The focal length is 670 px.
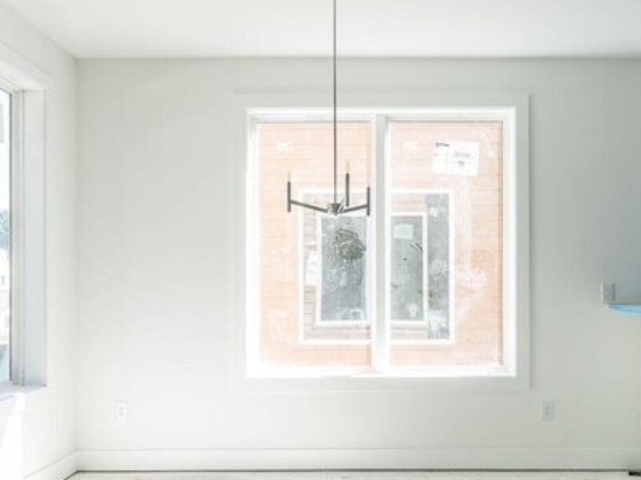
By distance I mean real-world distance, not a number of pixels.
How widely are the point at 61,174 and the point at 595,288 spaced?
11.5 ft

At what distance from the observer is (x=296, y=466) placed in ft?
14.2

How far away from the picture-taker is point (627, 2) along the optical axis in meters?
3.55

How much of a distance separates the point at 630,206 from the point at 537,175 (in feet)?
2.13

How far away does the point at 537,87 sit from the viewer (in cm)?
448

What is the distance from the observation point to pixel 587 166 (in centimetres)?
444

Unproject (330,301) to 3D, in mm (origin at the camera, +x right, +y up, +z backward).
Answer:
(67, -417, -4562)

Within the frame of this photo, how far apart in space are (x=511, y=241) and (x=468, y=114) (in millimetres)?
913

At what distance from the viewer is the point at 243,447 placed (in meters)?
4.36

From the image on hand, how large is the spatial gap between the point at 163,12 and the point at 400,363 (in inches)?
103

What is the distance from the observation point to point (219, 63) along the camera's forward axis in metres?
4.53

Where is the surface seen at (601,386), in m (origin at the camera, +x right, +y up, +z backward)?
(1.85, -0.96, -4.34)

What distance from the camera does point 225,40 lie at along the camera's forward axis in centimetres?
421

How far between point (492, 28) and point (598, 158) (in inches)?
46.9

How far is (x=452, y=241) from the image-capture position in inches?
181

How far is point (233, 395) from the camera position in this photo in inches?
173

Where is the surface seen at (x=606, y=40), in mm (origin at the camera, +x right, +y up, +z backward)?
(1746, 1212, -4138)

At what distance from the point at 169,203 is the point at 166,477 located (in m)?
1.77
